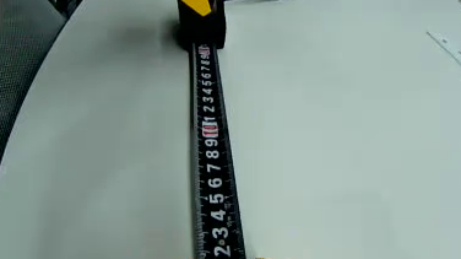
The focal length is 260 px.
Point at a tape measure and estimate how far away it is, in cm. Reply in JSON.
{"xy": [220, 247], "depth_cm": 11.8}
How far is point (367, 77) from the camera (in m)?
0.229
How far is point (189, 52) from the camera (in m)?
0.249
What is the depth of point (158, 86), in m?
0.220
